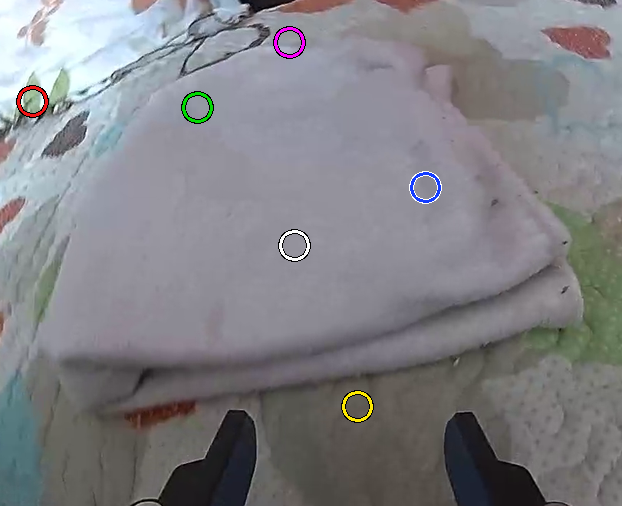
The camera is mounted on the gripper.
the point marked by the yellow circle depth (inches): 6
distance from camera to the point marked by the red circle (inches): 20
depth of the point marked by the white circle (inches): 7
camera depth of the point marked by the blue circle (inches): 7
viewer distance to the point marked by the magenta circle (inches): 16
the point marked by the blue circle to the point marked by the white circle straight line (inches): 2
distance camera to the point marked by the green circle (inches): 10
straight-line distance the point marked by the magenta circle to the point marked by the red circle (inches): 14
